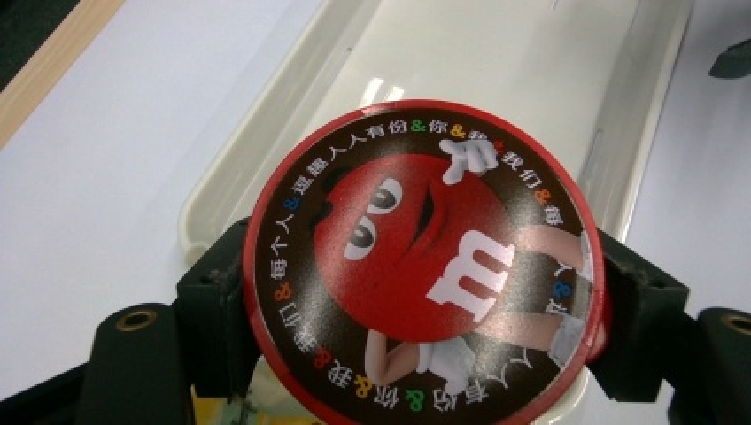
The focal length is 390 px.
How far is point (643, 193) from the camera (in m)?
0.23
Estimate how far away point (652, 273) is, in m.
0.07
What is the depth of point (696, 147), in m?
0.23
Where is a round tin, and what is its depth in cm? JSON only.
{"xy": [424, 254], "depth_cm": 7.1}
